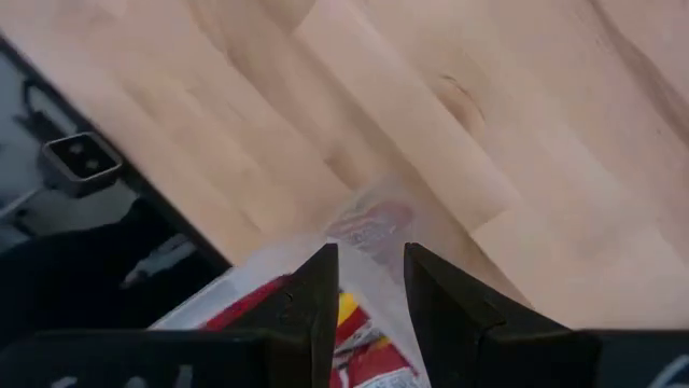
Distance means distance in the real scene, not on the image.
How much is the distance from pixel column 241, row 197 to pixel column 468, row 29? Answer: 8.5 inches
Measure the straight-line distance from pixel column 459, row 119 to pixel column 284, row 221. Answer: 6.4 inches
Is pixel column 241, row 197 located more distant from the camera compared to pixel column 459, row 119? Answer: yes
In this photo, does pixel column 130, row 278 lie less than 7 inches from the point the shot was taken from? Answer: no
Give the range difference of pixel column 284, row 221 relative to pixel column 506, row 53. Answer: 3.8 inches
Pixel column 468, row 29 is it farther from camera than pixel column 457, row 283? Answer: yes
How far are pixel column 506, row 53 and pixel column 130, row 278 from each other? Answer: 16.0 inches
